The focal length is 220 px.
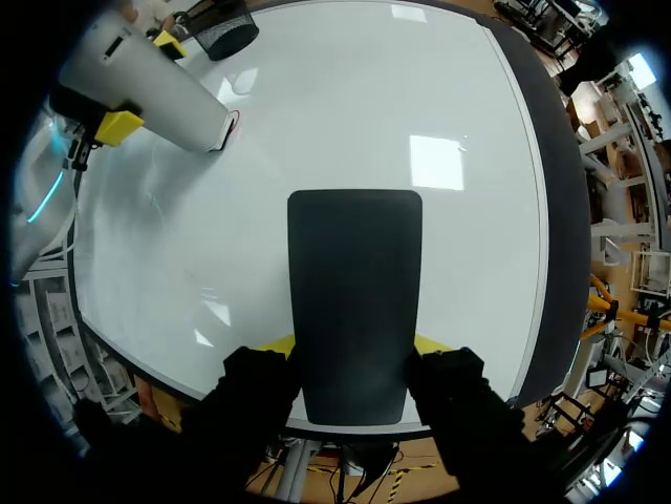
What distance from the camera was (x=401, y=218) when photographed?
2.98 inches

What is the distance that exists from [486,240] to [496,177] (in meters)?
0.06

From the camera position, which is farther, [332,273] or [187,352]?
[187,352]

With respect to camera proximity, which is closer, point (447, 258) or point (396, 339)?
point (396, 339)

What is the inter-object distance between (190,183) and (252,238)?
0.334ft

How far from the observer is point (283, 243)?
176mm

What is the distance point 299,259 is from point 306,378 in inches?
2.12

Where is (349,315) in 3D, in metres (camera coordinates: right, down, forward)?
(0.000, 0.023, 0.080)

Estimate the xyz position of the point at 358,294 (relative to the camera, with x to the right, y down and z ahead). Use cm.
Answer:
(0.3, 1.5, 7.9)

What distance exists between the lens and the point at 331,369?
0.276ft

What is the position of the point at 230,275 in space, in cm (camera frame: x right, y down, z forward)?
(-10.8, 2.1, 17.9)

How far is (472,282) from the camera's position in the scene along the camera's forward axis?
0.17 m

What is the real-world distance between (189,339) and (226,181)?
17.5 centimetres

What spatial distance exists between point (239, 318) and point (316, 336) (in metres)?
0.13

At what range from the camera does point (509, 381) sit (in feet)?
0.57

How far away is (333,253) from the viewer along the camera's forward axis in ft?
0.25

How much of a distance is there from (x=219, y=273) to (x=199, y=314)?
0.05m

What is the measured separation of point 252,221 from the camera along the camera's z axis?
0.18m

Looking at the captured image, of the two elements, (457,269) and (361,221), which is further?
(457,269)

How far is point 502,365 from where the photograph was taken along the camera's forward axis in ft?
0.57

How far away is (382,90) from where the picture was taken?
0.555 feet
